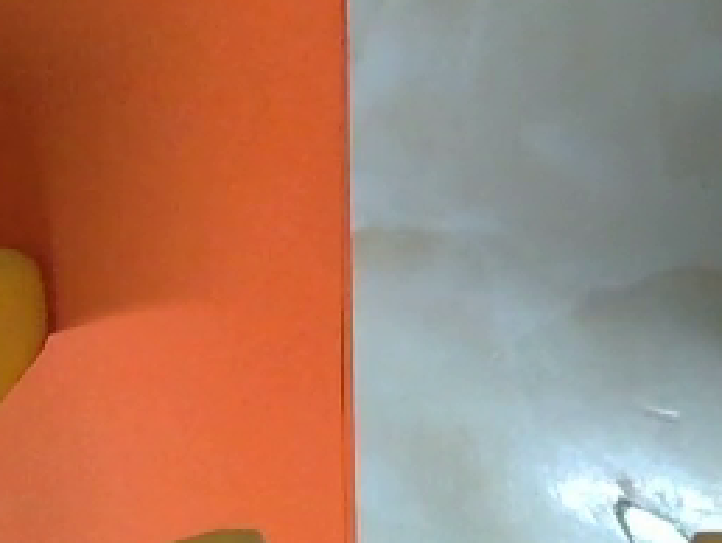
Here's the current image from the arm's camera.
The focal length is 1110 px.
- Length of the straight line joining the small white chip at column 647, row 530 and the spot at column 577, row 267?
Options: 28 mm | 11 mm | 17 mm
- 28 mm
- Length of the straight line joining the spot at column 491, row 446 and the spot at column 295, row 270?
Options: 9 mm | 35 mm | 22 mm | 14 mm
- 35 mm
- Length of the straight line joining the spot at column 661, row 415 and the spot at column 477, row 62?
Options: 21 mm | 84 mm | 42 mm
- 42 mm
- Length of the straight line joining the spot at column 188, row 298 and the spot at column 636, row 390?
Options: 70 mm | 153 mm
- 70 mm
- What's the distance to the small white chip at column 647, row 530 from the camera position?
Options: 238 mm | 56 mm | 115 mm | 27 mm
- 115 mm
